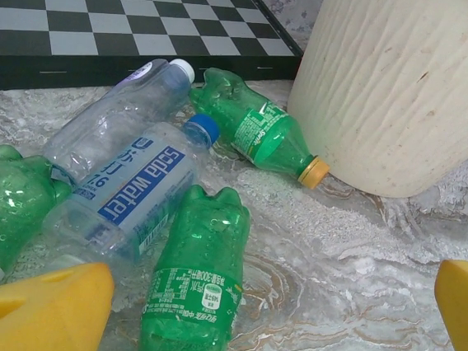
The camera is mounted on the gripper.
Suppose the green bottle @ 255,125 gets packed so it sits right over the blue-labelled bottle @ 107,223. In the photo, does the green bottle @ 255,125 move left or right?
Left.
Is it correct to say that the blue-labelled bottle @ 107,223 sits farther from the camera than the green bottle @ 255,125?
No.
After a vertical cut through the gripper's center, which piece, right or left, should I keep to hold on to the white cap @ 180,63?
Left.
Pushing the green bottle @ 255,125 over toward the blue-labelled bottle @ 107,223: right or left, camera view?
Left.
In a y-up frame laid over the photo, is the y component of the offset vector from the green bottle @ 255,125 toward the blue-labelled bottle @ 107,223 positive or negative?
Negative.
Would `dist(the blue-labelled bottle @ 107,223) > dist(the white cap @ 180,63)` evaluate to true, with dist measured from the camera?
No.
